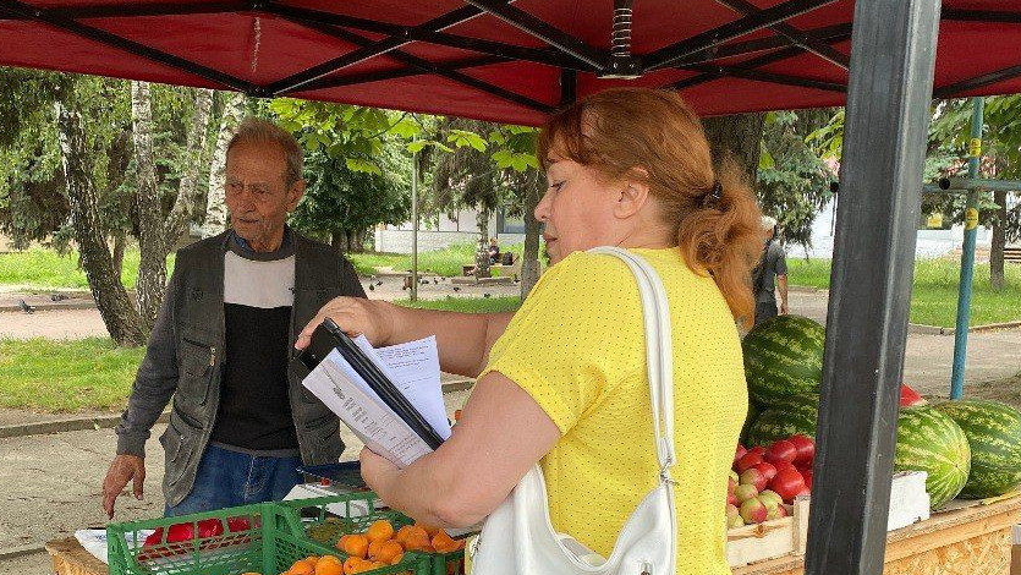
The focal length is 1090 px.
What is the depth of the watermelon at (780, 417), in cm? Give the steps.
Endpoints: (744, 427), (818, 416)
True size: about 28.2 cm
Size in pixels = sqrt((818 - 744)^2 + (427 - 416)^2) = 75 px
Depth = focal length * true size / size in pixels = 1090 * 28.2 / 75 = 409.8 cm
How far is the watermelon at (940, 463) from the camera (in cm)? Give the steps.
Endpoints: (932, 407), (932, 510)
True size: about 36.2 cm
Size in pixels = 510 - 407 = 103 px
Depth = focal length * true size / size in pixels = 1090 * 36.2 / 103 = 383.1 cm
